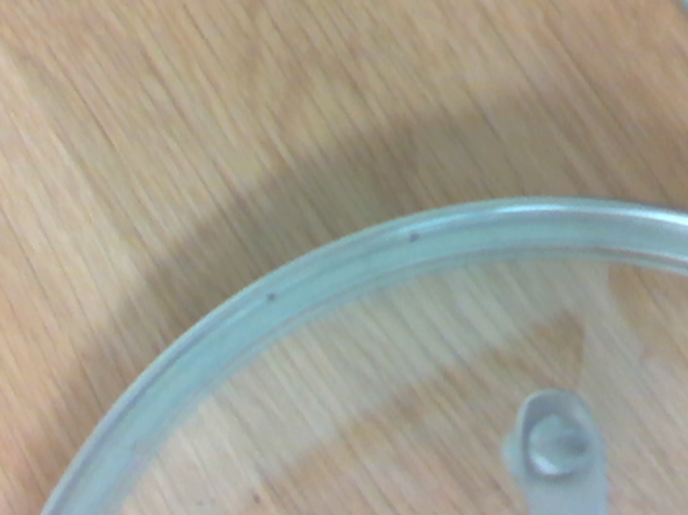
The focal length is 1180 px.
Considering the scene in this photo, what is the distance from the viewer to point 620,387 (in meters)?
0.194

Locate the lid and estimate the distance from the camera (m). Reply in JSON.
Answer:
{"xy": [333, 510], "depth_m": 0.194}

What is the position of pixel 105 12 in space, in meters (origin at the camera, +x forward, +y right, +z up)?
(0.206, -0.042, 0.043)

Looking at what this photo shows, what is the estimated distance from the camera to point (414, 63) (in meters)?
0.204

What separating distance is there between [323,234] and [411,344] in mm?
24

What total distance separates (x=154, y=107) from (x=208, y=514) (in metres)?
0.070

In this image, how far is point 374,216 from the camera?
0.655ft

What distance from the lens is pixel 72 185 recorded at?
20.2 cm

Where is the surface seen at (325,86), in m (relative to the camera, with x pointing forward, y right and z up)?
(0.203, -0.003, 0.030)

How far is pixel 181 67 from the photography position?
8.05 inches

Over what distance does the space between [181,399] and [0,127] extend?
0.057 metres

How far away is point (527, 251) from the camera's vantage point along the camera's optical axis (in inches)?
7.73

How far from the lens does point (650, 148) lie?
201 mm

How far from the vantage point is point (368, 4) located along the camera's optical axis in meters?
0.206

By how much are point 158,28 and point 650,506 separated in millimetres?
115
